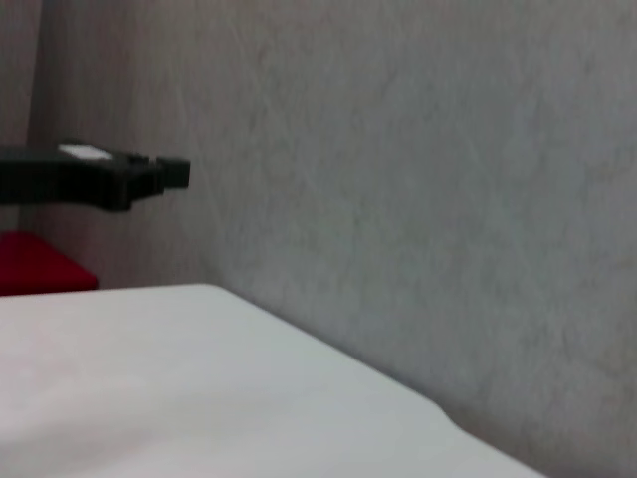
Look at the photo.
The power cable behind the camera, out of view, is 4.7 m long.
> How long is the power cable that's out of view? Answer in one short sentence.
The power cable is 4.7 m long.
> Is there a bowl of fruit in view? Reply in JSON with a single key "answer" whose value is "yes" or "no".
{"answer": "no"}
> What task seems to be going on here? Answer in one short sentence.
No clear task is visible, as the camera just looks across a bare surface.
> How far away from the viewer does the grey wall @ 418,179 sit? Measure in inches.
around 26.1 inches
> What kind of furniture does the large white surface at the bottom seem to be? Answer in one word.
Table
